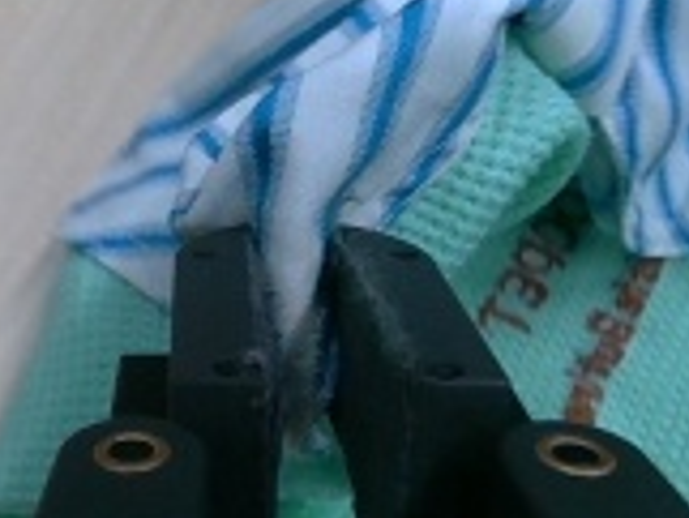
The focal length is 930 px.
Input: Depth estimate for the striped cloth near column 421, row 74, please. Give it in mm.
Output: roughly 119 mm
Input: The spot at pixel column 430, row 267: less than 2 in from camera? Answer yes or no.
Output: no
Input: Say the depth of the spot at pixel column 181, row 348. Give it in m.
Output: roughly 0.083 m
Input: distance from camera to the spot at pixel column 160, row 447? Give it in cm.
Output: roughly 7.1 cm
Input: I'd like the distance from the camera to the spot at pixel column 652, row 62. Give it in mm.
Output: roughly 149 mm
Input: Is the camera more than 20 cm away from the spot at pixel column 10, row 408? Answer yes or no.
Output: no
